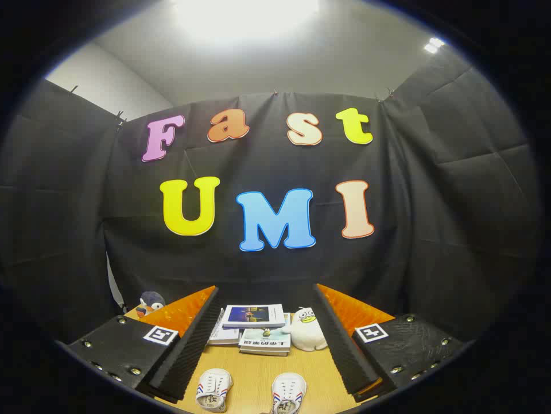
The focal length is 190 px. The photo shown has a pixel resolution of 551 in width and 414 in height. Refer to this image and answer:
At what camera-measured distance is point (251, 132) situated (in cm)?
94.6

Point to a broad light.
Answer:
(246, 15)

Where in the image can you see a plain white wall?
(105, 80)

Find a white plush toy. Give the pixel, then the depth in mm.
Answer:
[307, 330], 470 mm

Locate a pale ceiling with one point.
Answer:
(306,63)

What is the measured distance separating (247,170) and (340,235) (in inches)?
23.18

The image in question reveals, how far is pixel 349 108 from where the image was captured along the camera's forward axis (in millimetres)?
967

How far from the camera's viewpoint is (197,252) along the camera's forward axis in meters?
0.879

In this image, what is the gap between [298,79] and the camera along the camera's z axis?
5.260 feet

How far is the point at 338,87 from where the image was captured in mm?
1607

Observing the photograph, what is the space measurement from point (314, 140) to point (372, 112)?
512mm

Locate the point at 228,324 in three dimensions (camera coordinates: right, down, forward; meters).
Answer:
(-0.167, 0.495, 0.550)

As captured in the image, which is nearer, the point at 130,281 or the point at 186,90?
the point at 130,281

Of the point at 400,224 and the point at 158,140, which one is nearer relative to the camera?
the point at 400,224

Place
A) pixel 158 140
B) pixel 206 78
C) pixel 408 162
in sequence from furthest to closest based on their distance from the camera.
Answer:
1. pixel 206 78
2. pixel 158 140
3. pixel 408 162

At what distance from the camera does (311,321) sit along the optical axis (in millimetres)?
497

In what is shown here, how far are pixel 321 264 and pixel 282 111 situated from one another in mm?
979

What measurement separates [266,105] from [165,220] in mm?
944

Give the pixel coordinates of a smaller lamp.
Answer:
(433, 45)

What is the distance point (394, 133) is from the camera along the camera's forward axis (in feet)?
2.947

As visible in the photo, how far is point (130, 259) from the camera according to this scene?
33.88 inches

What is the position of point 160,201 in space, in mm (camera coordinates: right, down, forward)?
(-626, -41, 899)
